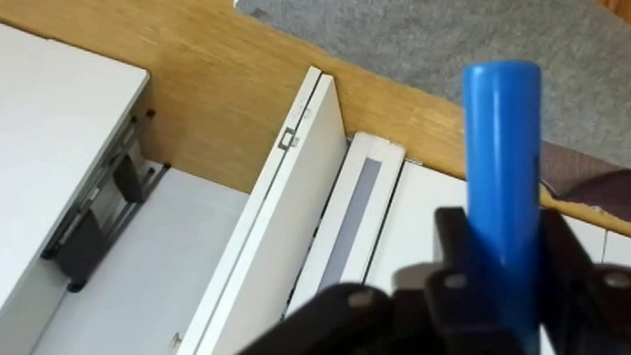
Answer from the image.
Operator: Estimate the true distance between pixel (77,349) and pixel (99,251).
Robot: about 0.37 m
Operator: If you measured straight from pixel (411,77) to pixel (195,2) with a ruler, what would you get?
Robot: about 1.09 m
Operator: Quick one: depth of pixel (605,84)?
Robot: about 1.06 m
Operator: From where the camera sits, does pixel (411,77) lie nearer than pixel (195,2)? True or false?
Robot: true
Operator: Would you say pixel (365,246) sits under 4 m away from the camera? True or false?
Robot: true
